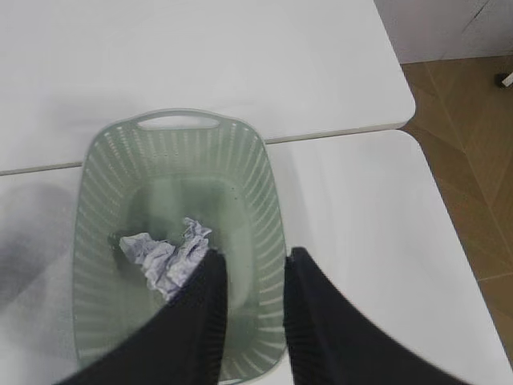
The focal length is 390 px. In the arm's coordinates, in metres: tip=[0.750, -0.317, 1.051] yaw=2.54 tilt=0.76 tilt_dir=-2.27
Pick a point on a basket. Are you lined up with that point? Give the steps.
Basket: at (173, 124)
Going straight down, the gripper lands at: (222, 296)
Offset right in the picture: about -0.048 m
Offset up in the picture: about 0.143 m
Picture right, in the arm's axes = (cos(yaw), sin(yaw)) = (cos(2.54), sin(2.54)) = (-0.824, 0.566)
Picture up, in the arm's axes = (-sin(yaw), cos(yaw)) = (-0.566, -0.824)
Move = offset right * picture right + offset up * picture up = -0.048 * (-0.824, 0.566) + 0.143 * (-0.566, -0.824) = (-0.041, -0.145) m
Target = tip + move = (0.750, -0.317) + (-0.041, -0.145) = (0.709, -0.462) m
Distance to move = sqrt((-0.041)^2 + (-0.145)^2) = 0.151 m
Lined up (within 0.02 m)? 0.151 >= 0.02, so no
